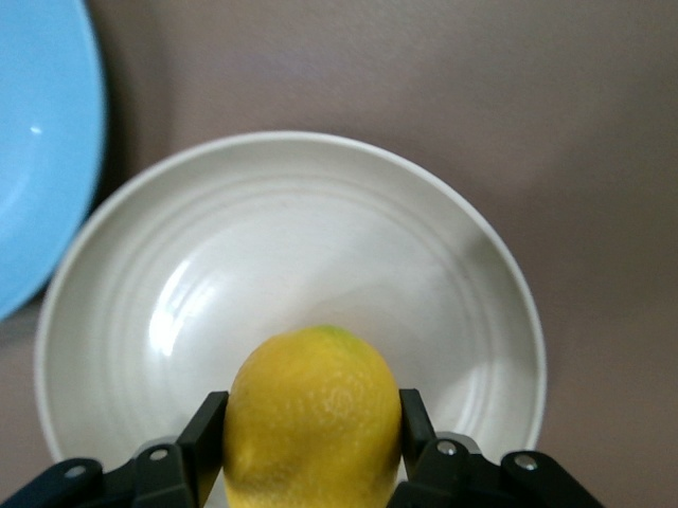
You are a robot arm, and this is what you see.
- Range to the bare plate @ (318,243)? Roughly is fine.
- Looks like 159 millimeters.
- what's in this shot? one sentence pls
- A black gripper holds a yellow lemon over a white plate, with part of a blue plate at the left on a brownish-grey surface.
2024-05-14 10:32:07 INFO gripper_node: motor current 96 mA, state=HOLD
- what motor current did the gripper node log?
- 96 mA
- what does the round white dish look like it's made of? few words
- Glazed ceramic
- Give the 3D distance separating the spot at pixel (93,109) and the spot at pixel (424,31). Roughly is fine.
- It's about 122 millimeters.
- Depth of the lemon @ (314,417) from the viewer? Roughly is fine.
- I'd say 115 millimeters.
- For this image, is the spot at pixel (321,214) less than 80 millimeters away from the camera?
- No.
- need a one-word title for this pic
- Lemon
